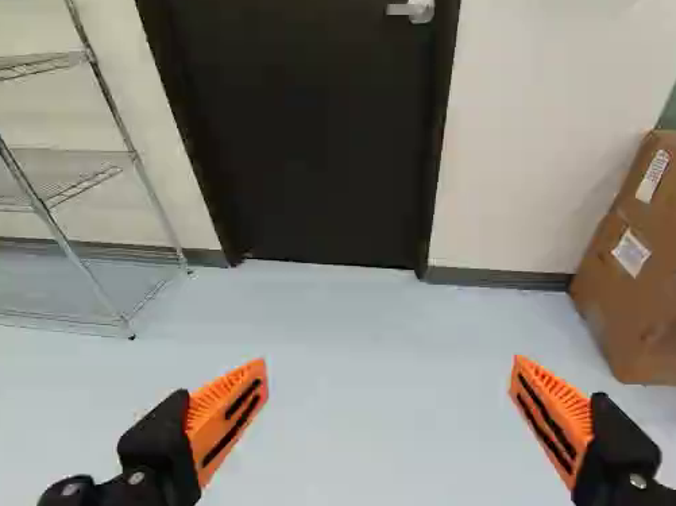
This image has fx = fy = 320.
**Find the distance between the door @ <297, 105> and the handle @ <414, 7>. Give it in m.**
0.50 metres

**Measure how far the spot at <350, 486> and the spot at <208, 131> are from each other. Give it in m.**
1.37 metres

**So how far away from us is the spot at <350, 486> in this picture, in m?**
0.78 metres

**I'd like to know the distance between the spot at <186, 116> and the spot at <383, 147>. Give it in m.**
0.74 metres

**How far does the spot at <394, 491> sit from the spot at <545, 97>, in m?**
1.27 metres

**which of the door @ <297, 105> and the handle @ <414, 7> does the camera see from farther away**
the door

